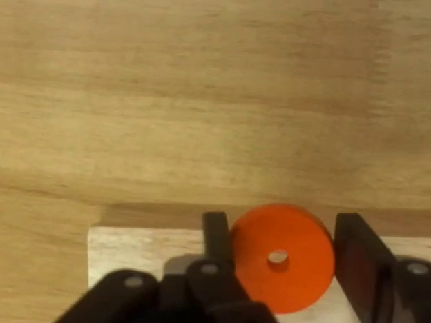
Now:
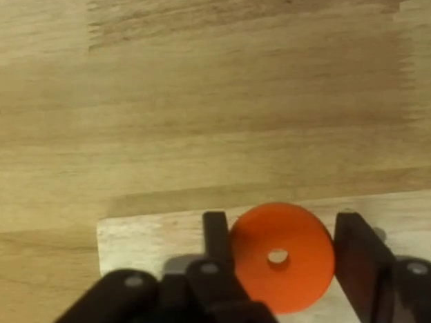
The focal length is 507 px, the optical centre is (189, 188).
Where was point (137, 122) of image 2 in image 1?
[104, 74]
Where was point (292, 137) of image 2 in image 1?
[255, 114]
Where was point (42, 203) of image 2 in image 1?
[2, 141]
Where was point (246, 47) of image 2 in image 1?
[224, 12]
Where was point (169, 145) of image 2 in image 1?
[133, 103]
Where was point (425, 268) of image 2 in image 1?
on the gripper
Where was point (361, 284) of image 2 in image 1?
on the gripper
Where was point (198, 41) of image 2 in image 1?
out of view
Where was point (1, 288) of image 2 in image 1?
out of view
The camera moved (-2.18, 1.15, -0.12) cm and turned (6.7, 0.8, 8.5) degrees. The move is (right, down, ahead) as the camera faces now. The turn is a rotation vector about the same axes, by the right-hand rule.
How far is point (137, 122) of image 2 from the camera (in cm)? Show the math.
Match in image 1: (104, 74)
Lens distortion: small
Without the rotation = (104, 74) rotated by (-6.7, -0.8, -8.5) degrees = (87, 149)
Disparity in x = 87 - 137 = -50 px
Pixels from centre = 87 - 189 = -102 px
Depth = (focal length × move right - pixels from centre × move ahead) / disparity = (507 × (-2.18) - (-102) × (-0.12)) / (-50) = (-1105.26 - 12.24) / (-50) = -1117.5 / (-50) = 22.4 cm
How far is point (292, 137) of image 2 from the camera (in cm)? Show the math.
Match in image 1: (255, 114)
Lens distortion: small
Without the rotation = (255, 114) rotated by (-6.7, -0.8, -8.5) degrees = (240, 165)
Disparity in x = 240 - 292 = -52 px
Pixels from centre = 240 - 189 = 51 px
Depth = (focal length × move right - pixels from centre × move ahead) / disparity = (507 × (-2.18) - 51 × (-0.12)) / (-52) = (-1105.26 - (-6.12)) / (-52) = -1099.14 / (-52) = 21.1 cm
